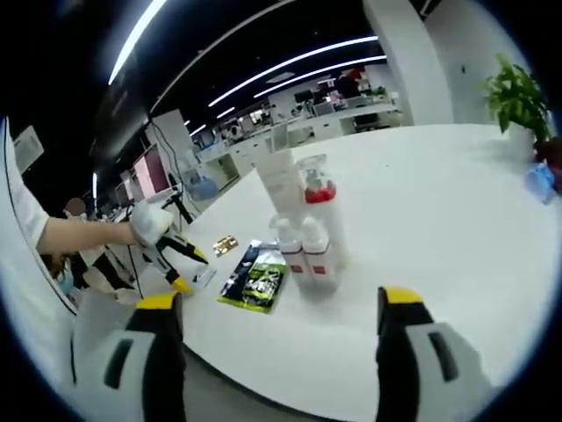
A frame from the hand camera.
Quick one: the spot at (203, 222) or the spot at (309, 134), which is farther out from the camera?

spot at (309, 134)

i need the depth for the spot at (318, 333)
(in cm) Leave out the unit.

18.5

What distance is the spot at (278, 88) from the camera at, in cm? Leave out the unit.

459.4

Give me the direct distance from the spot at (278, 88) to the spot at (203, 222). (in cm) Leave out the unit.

538.2

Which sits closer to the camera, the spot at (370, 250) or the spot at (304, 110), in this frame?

spot at (370, 250)

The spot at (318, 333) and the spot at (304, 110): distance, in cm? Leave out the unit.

486.0

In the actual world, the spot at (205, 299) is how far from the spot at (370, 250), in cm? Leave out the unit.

30.9

